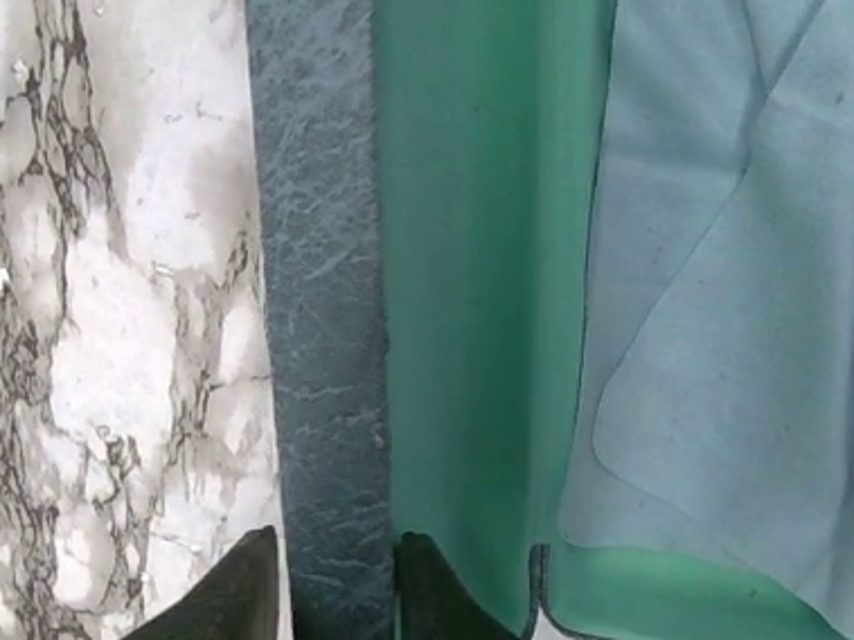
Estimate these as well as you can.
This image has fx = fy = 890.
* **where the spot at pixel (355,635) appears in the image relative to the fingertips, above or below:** below
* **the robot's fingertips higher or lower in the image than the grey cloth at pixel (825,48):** lower
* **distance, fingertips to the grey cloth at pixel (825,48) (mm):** 109
